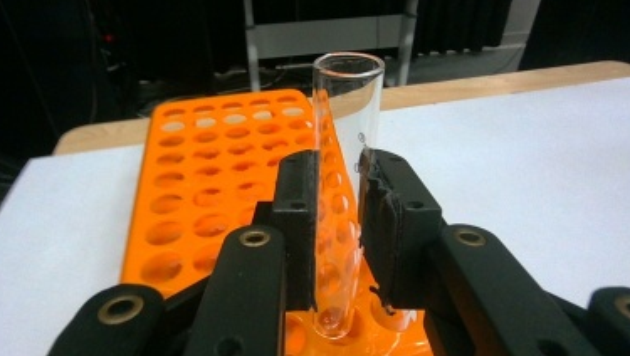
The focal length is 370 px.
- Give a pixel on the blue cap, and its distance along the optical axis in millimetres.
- This photo doesn't show any blue cap.
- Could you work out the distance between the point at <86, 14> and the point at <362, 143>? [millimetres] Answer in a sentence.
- In the real scene, the point at <86, 14> and the point at <362, 143> are separated by 1297 millimetres, point to point.
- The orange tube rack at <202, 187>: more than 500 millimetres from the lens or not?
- No.
